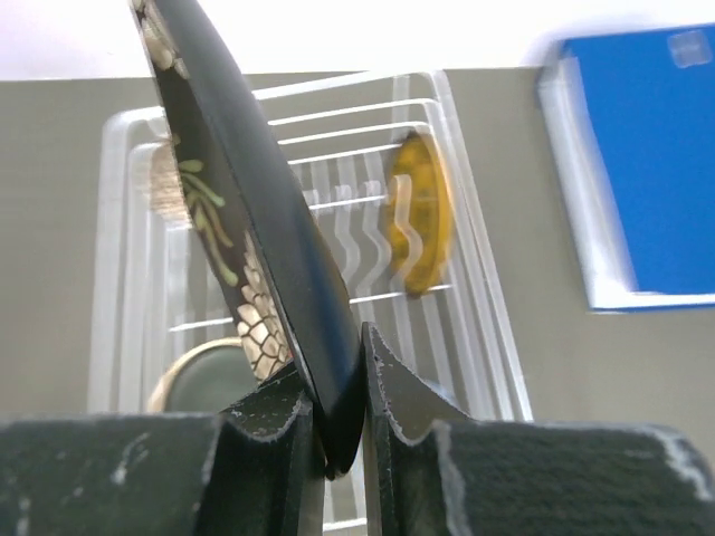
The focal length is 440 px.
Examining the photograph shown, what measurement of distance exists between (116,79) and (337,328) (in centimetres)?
63.8

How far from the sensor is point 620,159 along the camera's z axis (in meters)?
0.407

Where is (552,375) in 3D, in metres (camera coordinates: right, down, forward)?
(0.184, 0.098, 0.410)

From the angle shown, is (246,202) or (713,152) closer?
(246,202)

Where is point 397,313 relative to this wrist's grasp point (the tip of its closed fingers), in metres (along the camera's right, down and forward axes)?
(0.044, 0.022, 0.292)

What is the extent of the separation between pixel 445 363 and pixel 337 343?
338mm

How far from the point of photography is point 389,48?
0.529 meters

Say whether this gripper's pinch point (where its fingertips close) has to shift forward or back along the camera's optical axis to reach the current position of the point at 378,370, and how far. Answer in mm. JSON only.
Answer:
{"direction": "back", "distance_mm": 50}

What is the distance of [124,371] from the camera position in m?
0.446

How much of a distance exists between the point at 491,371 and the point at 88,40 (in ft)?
2.017

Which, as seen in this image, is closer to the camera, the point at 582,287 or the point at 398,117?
the point at 582,287

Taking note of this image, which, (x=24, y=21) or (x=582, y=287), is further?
(x=24, y=21)

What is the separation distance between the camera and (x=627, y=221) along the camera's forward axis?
38.5 centimetres

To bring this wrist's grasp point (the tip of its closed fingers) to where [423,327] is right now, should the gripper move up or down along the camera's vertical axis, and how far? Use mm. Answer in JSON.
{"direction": "down", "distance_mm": 35}

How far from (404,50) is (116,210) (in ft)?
1.289

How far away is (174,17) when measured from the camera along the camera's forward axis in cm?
10.4

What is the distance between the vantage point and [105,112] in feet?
1.856

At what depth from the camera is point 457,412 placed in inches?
2.98

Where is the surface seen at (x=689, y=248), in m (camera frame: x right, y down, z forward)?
(0.287, -0.020, 0.373)

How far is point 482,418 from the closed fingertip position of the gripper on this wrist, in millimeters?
302

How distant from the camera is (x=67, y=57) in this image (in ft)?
1.874

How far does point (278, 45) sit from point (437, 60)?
197 millimetres

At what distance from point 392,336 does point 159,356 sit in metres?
0.240

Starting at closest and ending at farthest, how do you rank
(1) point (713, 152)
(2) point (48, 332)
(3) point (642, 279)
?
(3) point (642, 279)
(1) point (713, 152)
(2) point (48, 332)

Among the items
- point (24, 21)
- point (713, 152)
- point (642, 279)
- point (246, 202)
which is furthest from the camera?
point (24, 21)

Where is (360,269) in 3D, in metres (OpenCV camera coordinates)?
(0.003, -0.002, 0.459)

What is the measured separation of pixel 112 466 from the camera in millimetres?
31
